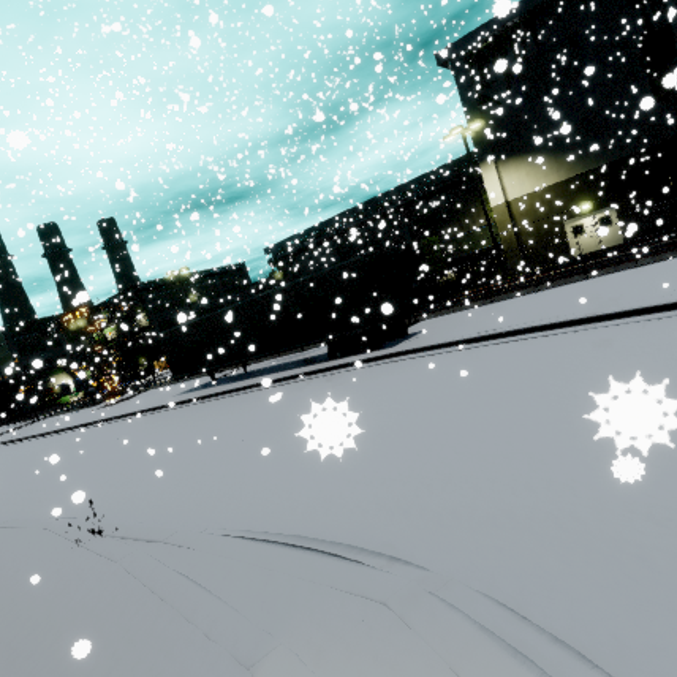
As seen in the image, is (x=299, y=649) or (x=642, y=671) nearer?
(x=642, y=671)

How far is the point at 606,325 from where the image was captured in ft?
40.2

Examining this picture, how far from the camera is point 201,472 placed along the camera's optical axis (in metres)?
11.1

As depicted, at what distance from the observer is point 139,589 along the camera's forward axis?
5664 millimetres

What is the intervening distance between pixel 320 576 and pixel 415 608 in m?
1.16

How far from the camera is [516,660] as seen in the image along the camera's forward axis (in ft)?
9.94

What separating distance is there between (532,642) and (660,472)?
8.96ft

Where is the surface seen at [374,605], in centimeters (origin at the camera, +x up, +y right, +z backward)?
(-215, 28, -401)

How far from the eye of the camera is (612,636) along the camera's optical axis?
334cm

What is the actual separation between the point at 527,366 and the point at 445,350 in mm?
4972

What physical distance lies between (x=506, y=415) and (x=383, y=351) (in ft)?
34.5

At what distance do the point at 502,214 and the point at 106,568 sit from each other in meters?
33.8

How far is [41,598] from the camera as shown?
248 inches

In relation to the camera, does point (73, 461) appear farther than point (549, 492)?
Yes

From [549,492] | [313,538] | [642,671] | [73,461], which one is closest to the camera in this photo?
[642,671]

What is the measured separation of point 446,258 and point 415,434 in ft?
110

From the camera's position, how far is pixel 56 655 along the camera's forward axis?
480 cm

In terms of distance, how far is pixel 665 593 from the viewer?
3.56 m

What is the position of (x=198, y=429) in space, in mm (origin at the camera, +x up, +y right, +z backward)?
(-3087, -4712, -16801)

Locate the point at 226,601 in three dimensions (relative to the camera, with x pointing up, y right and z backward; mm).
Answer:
(-2542, -1076, -4765)

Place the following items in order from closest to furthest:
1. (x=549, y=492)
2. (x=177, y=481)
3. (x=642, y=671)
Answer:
(x=642, y=671) → (x=549, y=492) → (x=177, y=481)

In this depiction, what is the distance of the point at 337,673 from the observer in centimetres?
340

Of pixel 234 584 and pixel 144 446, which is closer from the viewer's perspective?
pixel 234 584
